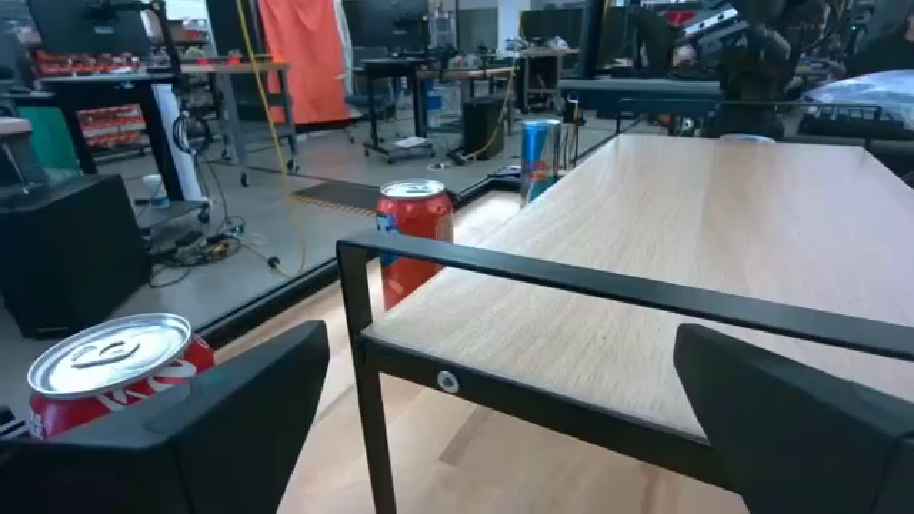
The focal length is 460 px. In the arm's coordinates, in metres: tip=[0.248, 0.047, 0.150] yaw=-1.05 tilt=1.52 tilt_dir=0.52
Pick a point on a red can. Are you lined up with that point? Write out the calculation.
Red can: at (107, 374)
Going straight down, the gripper lands at: (500, 427)
Gap right in the image ~ -0.145 m
Gap up in the image ~ 0.050 m
Image right, in the arm's axes = (cos(yaw), sin(yaw)) = (cos(-1.05), sin(-1.05)) = (0.498, -0.867)
Image up, in the arm's axes = (-sin(yaw), cos(yaw)) = (0.867, 0.498)
Move = gap right * image right + gap up * image up = -0.145 * (0.498, -0.867) + 0.050 * (0.867, 0.498) = (-0.029, 0.151) m
Goal = tip + move = (0.248, 0.047) + (-0.029, 0.151) = (0.219, 0.198) m
Length of the move = sqrt((-0.029)**2 + 0.151**2) = 0.154 m
Lined up (within 0.02 m)? 0.154 >= 0.02, so no
